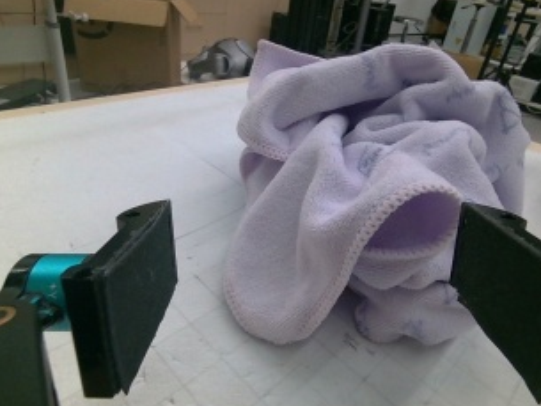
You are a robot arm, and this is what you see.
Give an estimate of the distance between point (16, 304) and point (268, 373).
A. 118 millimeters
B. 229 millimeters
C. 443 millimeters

A

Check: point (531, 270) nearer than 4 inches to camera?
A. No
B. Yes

B

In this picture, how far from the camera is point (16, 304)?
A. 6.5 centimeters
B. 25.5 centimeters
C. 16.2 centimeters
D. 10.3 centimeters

A

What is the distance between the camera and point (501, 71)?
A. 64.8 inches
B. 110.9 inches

B

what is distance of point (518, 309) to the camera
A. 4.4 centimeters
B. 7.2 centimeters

B

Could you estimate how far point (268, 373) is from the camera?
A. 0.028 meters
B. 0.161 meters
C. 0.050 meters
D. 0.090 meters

B

